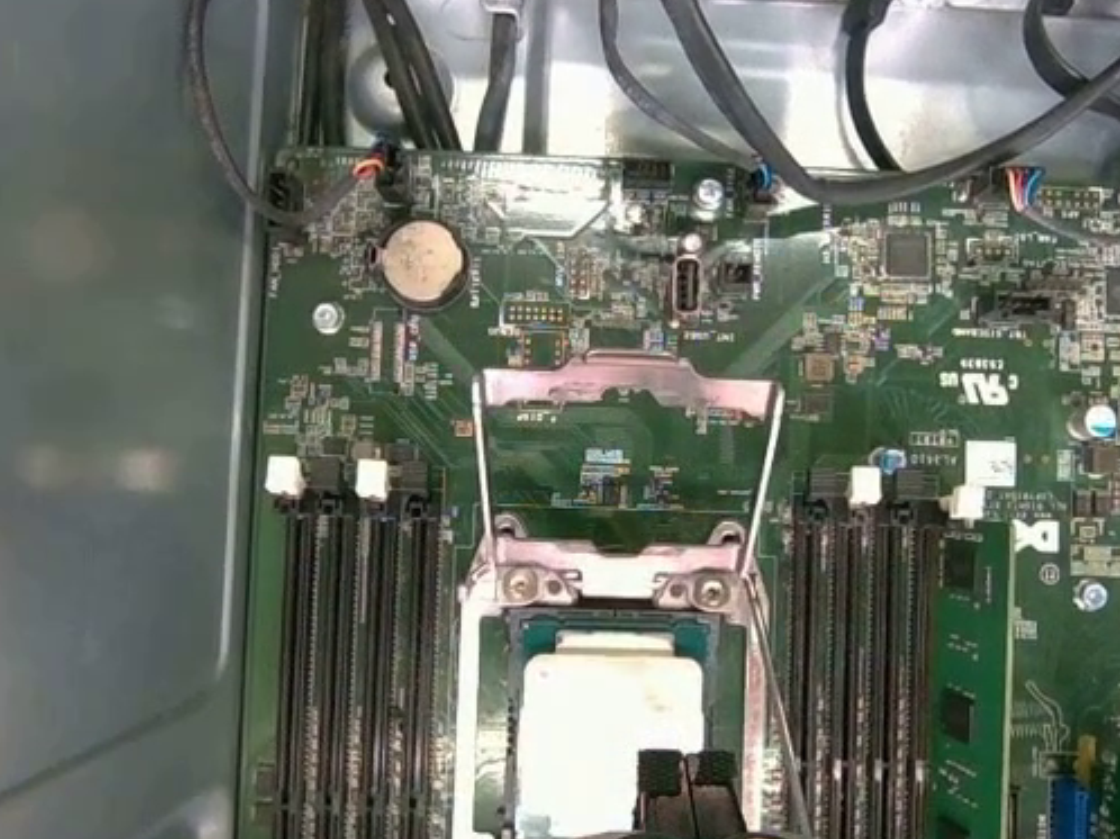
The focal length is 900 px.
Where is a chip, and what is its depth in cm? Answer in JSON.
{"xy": [597, 732], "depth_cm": 21.1}
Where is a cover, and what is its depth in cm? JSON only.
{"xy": [628, 385], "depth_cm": 22.3}
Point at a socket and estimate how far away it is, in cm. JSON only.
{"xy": [597, 585], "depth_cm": 21.6}
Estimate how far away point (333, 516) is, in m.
0.210
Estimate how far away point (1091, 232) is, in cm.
22.8
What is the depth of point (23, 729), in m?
0.139
